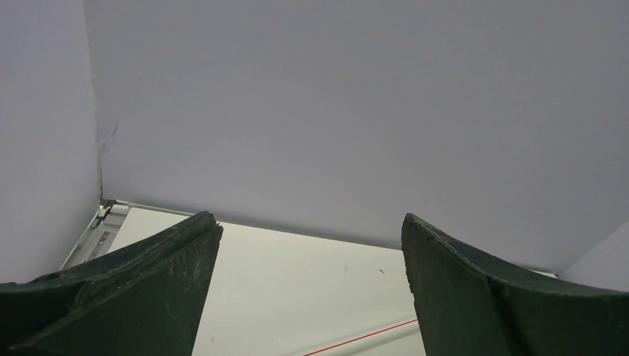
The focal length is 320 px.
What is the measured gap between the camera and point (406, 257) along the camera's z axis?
13.9 centimetres

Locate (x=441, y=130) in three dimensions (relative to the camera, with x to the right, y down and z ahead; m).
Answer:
(0.219, -0.091, 0.572)

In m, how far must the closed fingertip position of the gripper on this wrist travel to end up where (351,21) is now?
0.38

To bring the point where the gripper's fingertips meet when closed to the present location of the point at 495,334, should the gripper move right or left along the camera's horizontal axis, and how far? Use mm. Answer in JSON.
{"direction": "right", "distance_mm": 42}

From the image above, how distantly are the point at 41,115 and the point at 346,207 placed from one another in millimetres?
502

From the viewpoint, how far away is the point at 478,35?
469 millimetres

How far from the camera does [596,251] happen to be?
848 millimetres

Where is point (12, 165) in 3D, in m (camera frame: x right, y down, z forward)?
(-0.321, -0.017, 0.334)

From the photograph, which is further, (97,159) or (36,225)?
(97,159)

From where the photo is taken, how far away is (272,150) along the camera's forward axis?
570mm

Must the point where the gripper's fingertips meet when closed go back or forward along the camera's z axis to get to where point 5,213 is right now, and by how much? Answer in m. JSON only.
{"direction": "forward", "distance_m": 0.190}

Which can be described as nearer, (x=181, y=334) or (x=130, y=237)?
(x=181, y=334)

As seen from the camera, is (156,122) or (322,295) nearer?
(156,122)

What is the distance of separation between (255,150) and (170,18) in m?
0.23

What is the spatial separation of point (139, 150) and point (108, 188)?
0.372 ft

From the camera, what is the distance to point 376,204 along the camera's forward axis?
2.215 feet

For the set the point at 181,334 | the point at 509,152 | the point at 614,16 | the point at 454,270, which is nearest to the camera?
the point at 454,270

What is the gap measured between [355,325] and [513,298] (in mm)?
558

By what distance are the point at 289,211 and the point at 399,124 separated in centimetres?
27.7

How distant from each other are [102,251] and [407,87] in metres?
0.56

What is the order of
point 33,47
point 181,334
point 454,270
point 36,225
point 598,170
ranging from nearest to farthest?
point 454,270
point 181,334
point 33,47
point 36,225
point 598,170

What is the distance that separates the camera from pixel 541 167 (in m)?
0.65

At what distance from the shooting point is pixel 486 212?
28.41 inches

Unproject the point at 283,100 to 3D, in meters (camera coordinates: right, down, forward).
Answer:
(-0.056, -0.129, 0.511)

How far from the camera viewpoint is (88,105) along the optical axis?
470 millimetres

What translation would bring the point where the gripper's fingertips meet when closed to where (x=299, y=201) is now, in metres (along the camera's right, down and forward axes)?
(-0.035, 0.023, 0.501)

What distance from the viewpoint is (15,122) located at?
1.066ft
